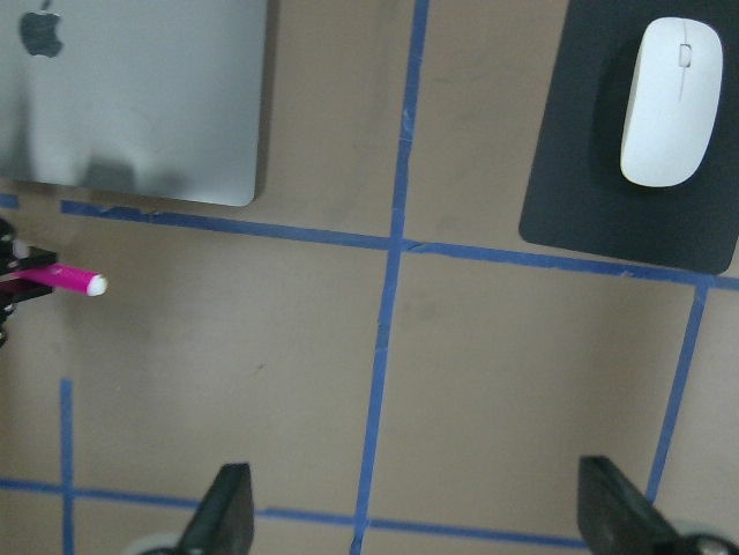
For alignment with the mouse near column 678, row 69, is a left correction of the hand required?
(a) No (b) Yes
a

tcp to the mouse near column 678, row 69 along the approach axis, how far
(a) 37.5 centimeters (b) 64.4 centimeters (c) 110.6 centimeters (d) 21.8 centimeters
d

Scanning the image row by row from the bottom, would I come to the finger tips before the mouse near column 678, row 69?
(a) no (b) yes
b

